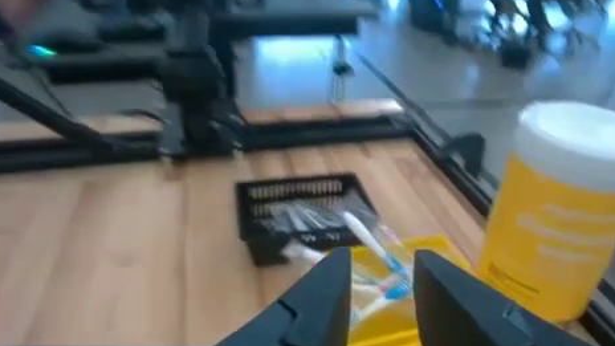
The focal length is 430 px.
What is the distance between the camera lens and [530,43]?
12.710 ft

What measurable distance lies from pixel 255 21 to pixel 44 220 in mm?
613

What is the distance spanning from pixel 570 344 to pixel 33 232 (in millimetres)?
601

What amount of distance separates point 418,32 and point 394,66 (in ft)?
4.032

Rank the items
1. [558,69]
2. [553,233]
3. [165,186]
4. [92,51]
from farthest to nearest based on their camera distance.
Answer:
1. [558,69]
2. [92,51]
3. [165,186]
4. [553,233]

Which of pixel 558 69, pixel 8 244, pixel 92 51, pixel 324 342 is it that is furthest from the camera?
pixel 558 69

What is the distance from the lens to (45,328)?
0.416 meters

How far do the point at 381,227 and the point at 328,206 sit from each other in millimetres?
133

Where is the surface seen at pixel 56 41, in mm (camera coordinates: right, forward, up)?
(-500, 922, 262)

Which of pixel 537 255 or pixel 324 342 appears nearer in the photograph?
pixel 324 342

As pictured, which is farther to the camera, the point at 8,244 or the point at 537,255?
the point at 8,244

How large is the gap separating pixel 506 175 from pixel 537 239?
5.8 cm

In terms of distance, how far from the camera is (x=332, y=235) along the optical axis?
47.2 cm

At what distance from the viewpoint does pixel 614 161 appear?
0.276 meters

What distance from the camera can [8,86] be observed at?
61.1cm

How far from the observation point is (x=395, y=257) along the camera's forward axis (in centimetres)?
41.7

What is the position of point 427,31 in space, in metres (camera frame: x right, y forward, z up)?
(1.323, 4.674, 1.555)

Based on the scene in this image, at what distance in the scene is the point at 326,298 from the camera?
0.075 meters

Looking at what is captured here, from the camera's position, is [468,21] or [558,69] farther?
[468,21]

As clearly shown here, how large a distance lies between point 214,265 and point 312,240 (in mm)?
114

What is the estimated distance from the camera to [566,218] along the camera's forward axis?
305 millimetres

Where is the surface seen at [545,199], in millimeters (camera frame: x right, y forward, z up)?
(181, 310, -20)

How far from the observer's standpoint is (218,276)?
0.473 m
